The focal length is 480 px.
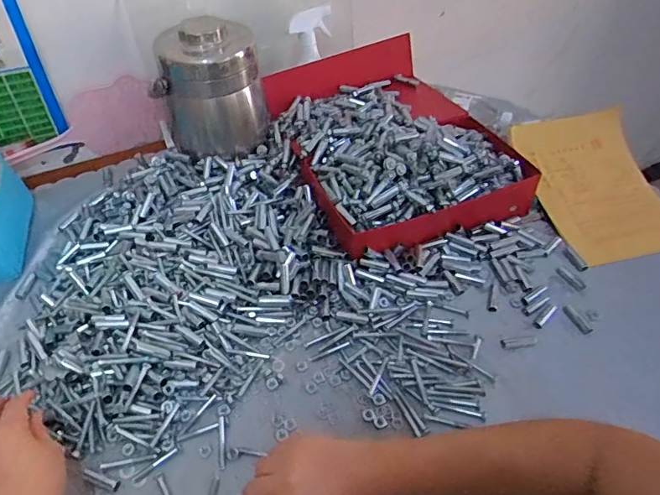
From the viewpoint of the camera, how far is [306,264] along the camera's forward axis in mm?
635

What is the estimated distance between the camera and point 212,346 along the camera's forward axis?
561mm

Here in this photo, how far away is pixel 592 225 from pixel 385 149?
33.2 centimetres

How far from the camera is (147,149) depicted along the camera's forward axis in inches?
34.61

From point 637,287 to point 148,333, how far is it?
626 mm

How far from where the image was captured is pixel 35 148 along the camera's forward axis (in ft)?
2.629

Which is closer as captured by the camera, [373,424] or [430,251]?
[373,424]

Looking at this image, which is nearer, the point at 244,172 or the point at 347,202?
the point at 347,202

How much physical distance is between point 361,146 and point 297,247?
0.599 feet

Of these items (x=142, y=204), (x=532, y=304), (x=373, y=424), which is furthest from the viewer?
(x=142, y=204)

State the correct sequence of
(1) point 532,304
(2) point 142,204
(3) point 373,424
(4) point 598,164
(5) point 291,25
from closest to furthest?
(3) point 373,424 → (1) point 532,304 → (2) point 142,204 → (4) point 598,164 → (5) point 291,25

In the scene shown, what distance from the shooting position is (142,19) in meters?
0.883

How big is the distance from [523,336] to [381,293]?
177 mm

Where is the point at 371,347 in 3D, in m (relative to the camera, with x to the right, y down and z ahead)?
(0.048, 0.119, 0.573)

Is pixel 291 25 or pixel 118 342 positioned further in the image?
pixel 291 25

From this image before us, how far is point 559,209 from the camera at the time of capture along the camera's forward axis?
0.752m

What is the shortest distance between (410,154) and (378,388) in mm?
306

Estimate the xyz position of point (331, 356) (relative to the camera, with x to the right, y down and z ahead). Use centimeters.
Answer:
(0.1, 12.8, 56.4)

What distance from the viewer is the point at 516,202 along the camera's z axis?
2.310ft

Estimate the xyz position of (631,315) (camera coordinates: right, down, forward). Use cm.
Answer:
(37.4, 8.4, 61.5)

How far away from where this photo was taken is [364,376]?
0.548 m

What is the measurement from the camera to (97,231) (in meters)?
0.665

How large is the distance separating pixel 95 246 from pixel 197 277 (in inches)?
6.79
